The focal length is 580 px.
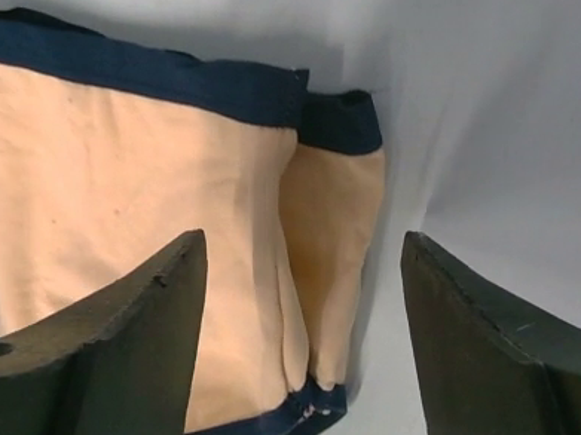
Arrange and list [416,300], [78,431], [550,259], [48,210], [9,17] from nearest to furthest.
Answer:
[78,431] → [416,300] → [550,259] → [9,17] → [48,210]

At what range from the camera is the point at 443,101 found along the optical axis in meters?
0.155

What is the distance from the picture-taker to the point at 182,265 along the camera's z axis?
4.78 inches

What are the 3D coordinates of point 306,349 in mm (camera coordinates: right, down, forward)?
(5, 43, 198)

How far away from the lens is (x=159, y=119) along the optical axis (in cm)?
17.9

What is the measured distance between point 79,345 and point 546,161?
0.122 meters

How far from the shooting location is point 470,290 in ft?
0.332

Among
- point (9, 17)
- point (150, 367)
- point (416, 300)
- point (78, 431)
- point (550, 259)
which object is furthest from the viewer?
point (9, 17)

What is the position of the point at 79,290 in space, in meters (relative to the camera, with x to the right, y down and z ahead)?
(-0.084, 0.028, 0.237)

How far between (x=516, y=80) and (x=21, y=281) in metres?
0.205

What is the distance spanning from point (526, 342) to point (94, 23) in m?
0.176

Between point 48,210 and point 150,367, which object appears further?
point 48,210

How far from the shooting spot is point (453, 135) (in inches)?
6.19

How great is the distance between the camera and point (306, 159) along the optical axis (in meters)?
0.172

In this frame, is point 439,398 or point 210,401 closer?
point 439,398

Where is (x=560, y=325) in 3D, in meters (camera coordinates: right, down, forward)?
(0.040, 0.016, 0.086)

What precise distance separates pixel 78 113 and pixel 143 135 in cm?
3.0

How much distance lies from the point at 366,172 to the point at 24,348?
108mm

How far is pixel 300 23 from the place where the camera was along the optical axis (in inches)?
6.45

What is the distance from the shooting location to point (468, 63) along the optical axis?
5.83 inches

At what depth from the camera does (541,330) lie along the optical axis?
0.083 meters

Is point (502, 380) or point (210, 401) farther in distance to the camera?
point (210, 401)
